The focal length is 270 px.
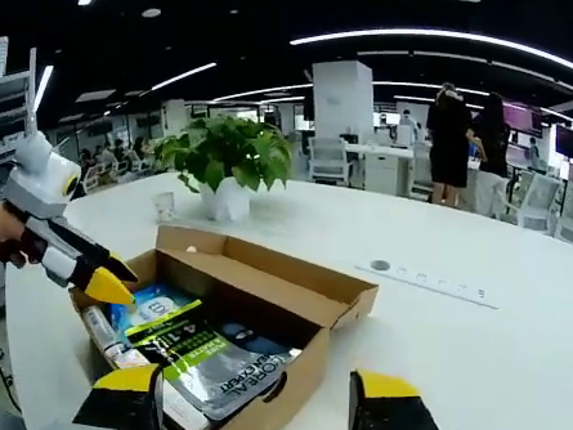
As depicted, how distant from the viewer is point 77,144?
464.2 centimetres

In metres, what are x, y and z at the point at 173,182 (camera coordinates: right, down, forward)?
(-0.640, -0.199, 1.456)

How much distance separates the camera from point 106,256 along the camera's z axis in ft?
0.849

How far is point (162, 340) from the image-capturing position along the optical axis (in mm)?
232

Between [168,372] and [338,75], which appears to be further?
[338,75]

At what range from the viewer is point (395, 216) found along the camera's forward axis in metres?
0.782

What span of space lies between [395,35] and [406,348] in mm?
4925

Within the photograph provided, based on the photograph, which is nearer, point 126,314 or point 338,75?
point 126,314

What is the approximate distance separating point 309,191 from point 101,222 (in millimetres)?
807

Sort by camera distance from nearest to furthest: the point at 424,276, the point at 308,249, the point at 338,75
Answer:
the point at 424,276 < the point at 308,249 < the point at 338,75

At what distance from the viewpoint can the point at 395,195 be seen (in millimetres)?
2989

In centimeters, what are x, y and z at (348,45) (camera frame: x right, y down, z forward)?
(124.2, -321.4, 435.5)

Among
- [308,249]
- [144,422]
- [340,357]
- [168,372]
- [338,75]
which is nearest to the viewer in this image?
[144,422]

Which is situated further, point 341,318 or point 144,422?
point 341,318

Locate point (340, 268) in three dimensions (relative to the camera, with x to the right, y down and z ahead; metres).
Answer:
(0.103, 0.099, 0.500)

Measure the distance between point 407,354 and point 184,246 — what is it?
1.230 ft

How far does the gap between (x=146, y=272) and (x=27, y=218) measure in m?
0.216

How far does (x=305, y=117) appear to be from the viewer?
18.416 ft

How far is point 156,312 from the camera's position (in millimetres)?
319

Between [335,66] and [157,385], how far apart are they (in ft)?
19.550

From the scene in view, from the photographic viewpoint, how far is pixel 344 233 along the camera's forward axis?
0.663 metres

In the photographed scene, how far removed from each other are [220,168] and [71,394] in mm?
545

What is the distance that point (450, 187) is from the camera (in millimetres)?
2401
